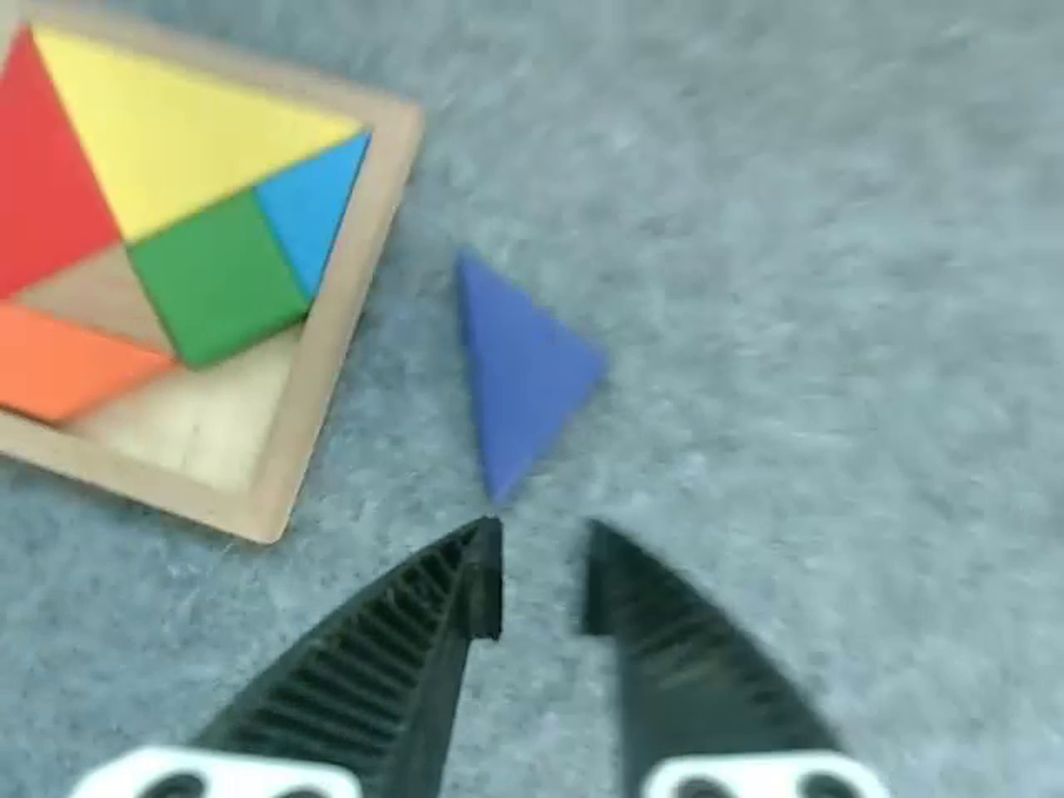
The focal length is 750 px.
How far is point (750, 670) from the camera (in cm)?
9.2
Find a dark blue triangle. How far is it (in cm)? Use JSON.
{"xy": [534, 369], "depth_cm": 18.9}
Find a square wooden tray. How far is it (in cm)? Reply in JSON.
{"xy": [211, 444], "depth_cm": 19.7}
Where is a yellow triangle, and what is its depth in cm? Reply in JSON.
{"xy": [175, 137], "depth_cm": 19.7}
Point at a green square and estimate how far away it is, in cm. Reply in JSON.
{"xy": [216, 273], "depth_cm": 19.3}
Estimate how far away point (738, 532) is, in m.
0.193
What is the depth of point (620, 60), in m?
0.207
